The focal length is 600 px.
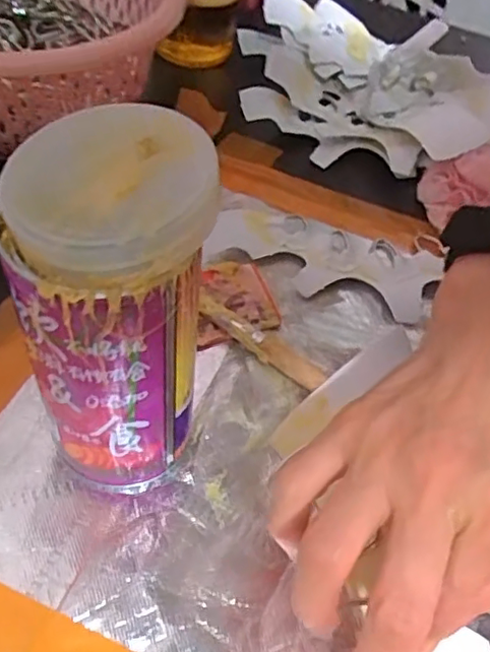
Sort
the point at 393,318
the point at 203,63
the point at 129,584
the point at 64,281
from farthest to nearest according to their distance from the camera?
the point at 203,63 > the point at 393,318 > the point at 129,584 > the point at 64,281

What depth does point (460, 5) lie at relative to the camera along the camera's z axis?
2.442ft

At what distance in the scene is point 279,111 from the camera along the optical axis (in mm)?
471

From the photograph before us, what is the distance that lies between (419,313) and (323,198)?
0.13m

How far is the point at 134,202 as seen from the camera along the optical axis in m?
0.18

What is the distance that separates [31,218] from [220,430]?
0.15m

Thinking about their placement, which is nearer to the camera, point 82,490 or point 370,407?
point 370,407

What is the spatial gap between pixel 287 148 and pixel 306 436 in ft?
0.84

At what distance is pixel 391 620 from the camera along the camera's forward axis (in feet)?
0.59

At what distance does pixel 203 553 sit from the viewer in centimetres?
24.4

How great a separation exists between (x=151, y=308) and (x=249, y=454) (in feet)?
0.39

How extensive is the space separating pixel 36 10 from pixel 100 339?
15.56 inches

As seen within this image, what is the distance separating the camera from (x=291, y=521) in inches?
8.42

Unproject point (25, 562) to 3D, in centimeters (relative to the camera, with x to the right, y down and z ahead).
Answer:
(-8.9, 9.6, 23.0)

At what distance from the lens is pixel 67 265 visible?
175 millimetres

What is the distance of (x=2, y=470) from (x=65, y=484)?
0.094 ft

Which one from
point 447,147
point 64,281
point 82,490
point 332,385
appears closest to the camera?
point 64,281

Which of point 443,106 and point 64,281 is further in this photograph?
point 443,106

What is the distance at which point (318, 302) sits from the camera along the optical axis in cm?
36.1

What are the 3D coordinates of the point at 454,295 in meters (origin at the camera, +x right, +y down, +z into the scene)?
(0.085, -0.011, 0.253)

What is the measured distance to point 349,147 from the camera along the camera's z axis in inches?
18.57

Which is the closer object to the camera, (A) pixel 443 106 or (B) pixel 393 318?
(B) pixel 393 318

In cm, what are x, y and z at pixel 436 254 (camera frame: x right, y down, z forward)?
(12.1, -4.3, 40.2)
